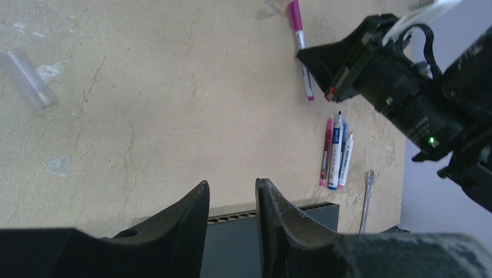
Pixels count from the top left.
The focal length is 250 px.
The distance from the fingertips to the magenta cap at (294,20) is 29 centimetres.
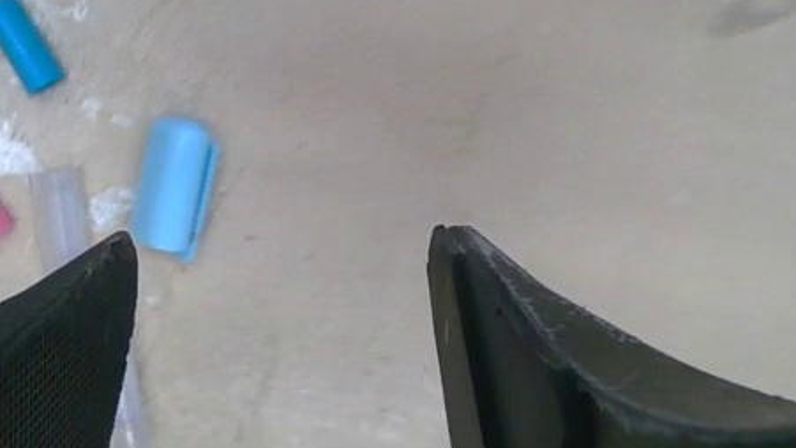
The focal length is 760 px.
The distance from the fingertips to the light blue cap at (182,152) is 9 centimetres.
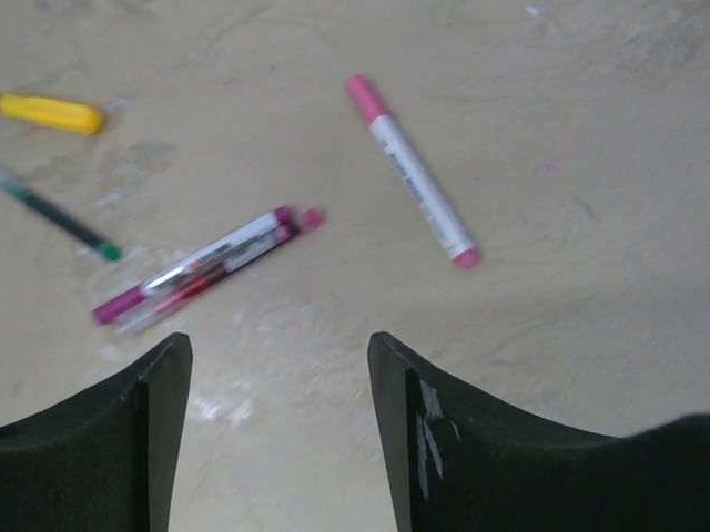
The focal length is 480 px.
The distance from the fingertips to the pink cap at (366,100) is 18 centimetres.
